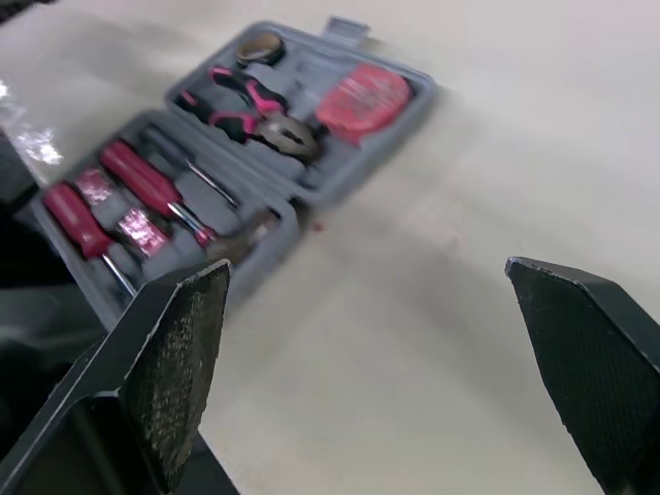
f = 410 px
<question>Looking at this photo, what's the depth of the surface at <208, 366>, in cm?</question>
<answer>8 cm</answer>
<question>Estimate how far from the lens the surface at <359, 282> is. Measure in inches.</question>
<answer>8 in</answer>
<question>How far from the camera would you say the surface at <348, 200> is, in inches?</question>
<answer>9 in</answer>
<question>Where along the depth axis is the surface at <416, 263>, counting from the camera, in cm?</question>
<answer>20 cm</answer>
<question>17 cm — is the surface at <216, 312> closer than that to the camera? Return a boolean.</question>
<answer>true</answer>
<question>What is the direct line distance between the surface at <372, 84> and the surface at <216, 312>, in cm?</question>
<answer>20 cm</answer>
